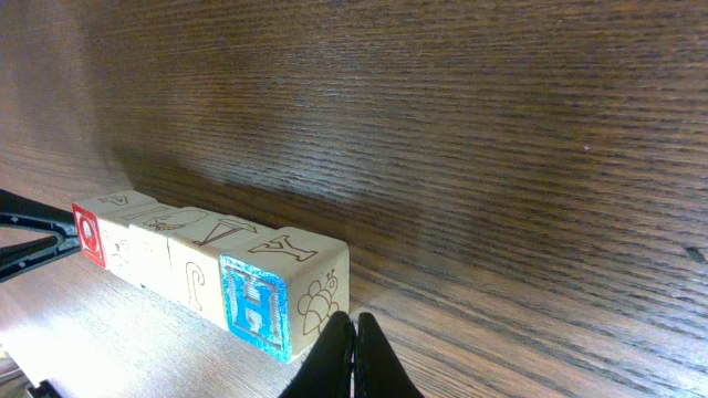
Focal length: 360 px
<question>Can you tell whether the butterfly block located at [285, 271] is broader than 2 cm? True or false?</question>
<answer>True.</answer>
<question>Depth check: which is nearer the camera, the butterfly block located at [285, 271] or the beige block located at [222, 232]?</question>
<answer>The butterfly block.</answer>
